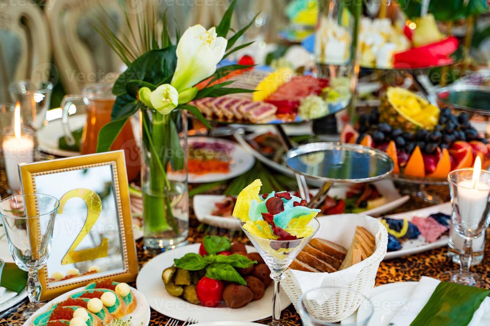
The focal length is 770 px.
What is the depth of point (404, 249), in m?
1.295
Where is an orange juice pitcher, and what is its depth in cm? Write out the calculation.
Pixel: (99, 119)
Endpoints: (77, 94), (138, 173)
Apparent span = sqrt((138 - 77)^2 + (173 - 94)^2) = 100 px
Actual span ≈ 19.0 cm
Distance = focal length * actual span / apparent span = 770 * 19.0 / 100 = 146.3 cm
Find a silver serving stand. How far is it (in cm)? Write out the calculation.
Pixel: (335, 165)
Endpoints: (288, 167), (392, 162)
Apparent span = sqrt((392 - 288)^2 + (167 - 162)^2) = 104 px
Actual span ≈ 18.7 cm
Distance = focal length * actual span / apparent span = 770 * 18.7 / 104 = 138.5 cm
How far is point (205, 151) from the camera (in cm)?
165.1
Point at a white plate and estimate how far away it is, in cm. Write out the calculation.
Pixel: (339, 192)
Endpoints: (194, 211), (407, 195)
Apparent span = sqrt((407 - 194)^2 + (211 - 195)^2) = 214 px
Actual span ≈ 40.3 cm
Distance = focal length * actual span / apparent span = 770 * 40.3 / 214 = 145.0 cm
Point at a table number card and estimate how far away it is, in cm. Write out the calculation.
Pixel: (85, 219)
Endpoints: (78, 156), (91, 281)
Apparent span = sqrt((91 - 78)^2 + (281 - 156)^2) = 126 px
Actual span ≈ 19.5 cm
Distance = focal length * actual span / apparent span = 770 * 19.5 / 126 = 119.2 cm
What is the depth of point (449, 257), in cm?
131.9
